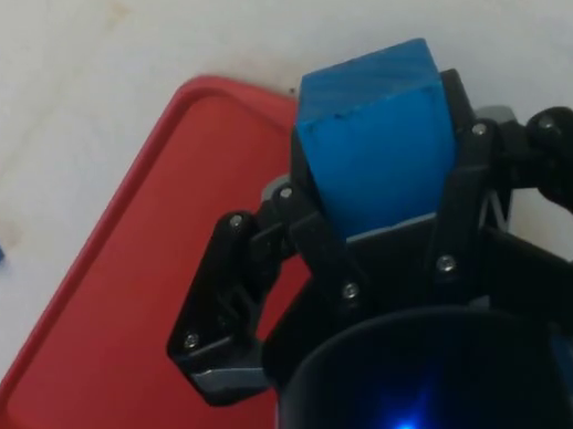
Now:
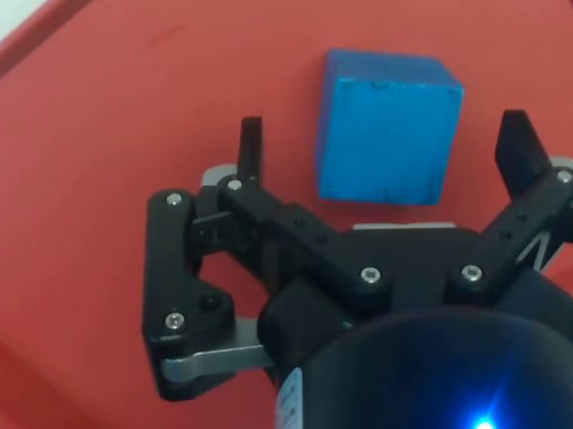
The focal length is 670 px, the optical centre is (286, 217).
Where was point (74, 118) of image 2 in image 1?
[97, 337]
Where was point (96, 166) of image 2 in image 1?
[120, 360]
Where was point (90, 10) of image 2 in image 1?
[82, 279]
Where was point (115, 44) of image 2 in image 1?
[103, 293]
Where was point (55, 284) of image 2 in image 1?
out of view
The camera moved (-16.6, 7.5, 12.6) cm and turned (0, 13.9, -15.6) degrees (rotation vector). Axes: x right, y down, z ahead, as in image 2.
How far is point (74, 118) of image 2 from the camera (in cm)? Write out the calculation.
In image 1: (97, 337)
Lens distortion: small
Corrected for the turn = (97, 337) rotated by (0, -13.9, 15.6) degrees = (-123, 265)
Shift in x = -123 - 74 = -197 px
Pixels from centre = -123 - 286 = -409 px
Depth = (focal length * move right - pixels from centre * move ahead) / shift = (670 * (-16.6) - (-409) * 12.6) / (-197) = (-11122 - (-5153.4)) / (-197) = -5968.6 / (-197) = 30.3 cm
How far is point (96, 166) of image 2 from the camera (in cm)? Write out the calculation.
In image 1: (120, 360)
Lens distortion: small
Corrected for the turn = (120, 360) rotated by (0, -13.9, 15.6) degrees = (-103, 296)
Shift in x = -103 - 96 = -199 px
Pixels from centre = -103 - 286 = -389 px
Depth = (focal length * move right - pixels from centre * move ahead) / shift = (670 * (-16.6) - (-389) * 12.6) / (-199) = (-11122 - (-4901.4)) / (-199) = -6220.6 / (-199) = 31.3 cm
